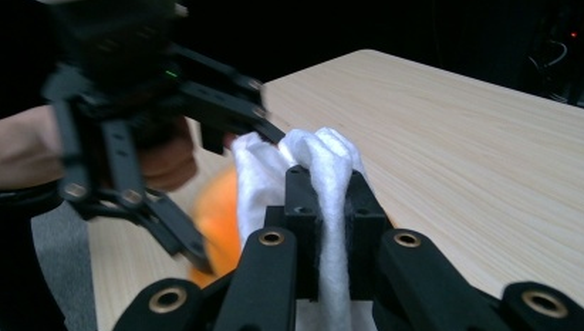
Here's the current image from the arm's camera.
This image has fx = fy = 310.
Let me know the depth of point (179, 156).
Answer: Approximately 20.4 cm.
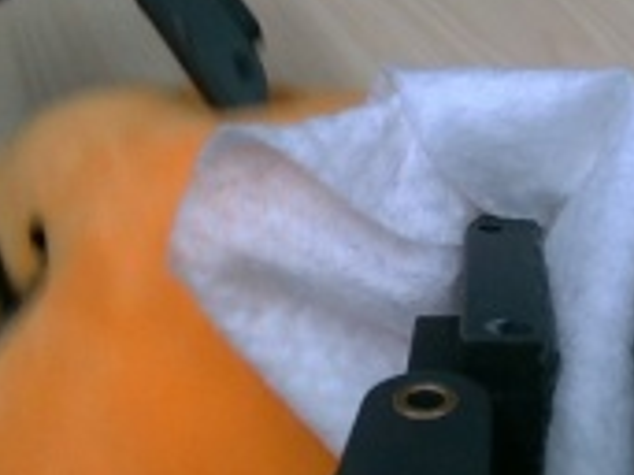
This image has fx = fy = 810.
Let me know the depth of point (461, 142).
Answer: Approximately 11.1 cm.
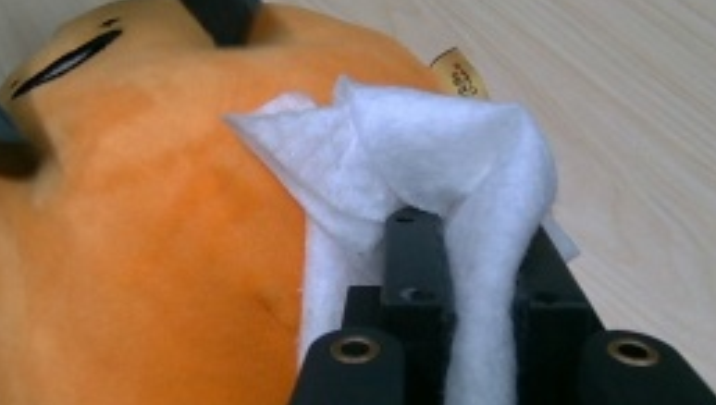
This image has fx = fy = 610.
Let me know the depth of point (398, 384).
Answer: Approximately 6.2 cm.
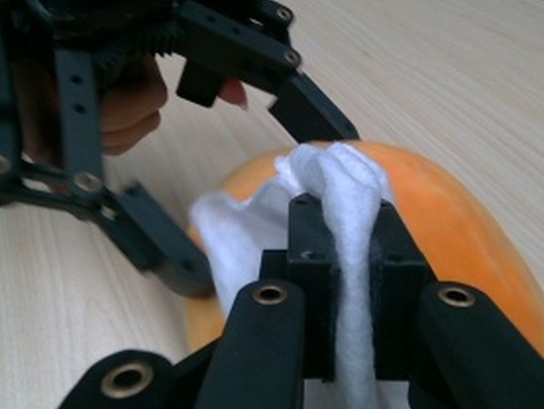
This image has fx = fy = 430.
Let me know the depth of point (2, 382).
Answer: Approximately 19.6 cm.
